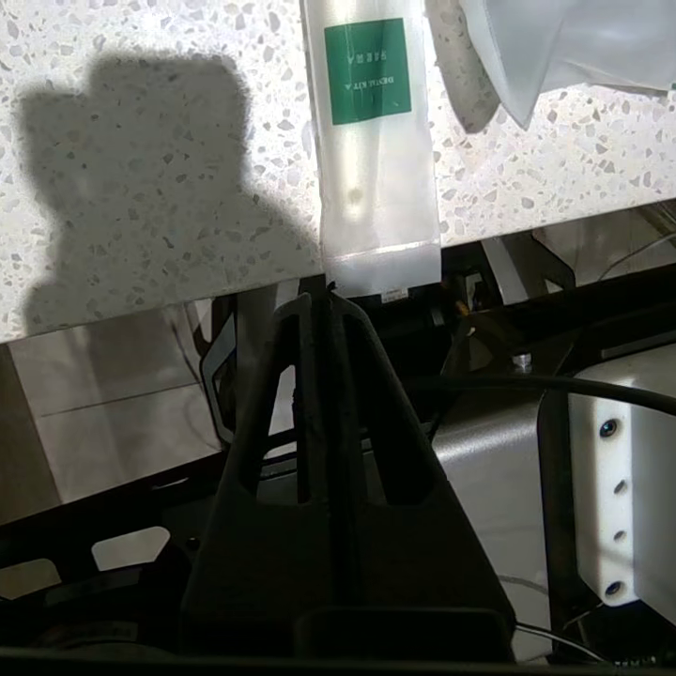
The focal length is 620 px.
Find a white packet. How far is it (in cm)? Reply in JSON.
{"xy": [364, 36], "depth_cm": 18.5}
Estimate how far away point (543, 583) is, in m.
0.296
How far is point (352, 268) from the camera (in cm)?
21.6
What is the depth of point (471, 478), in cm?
26.7
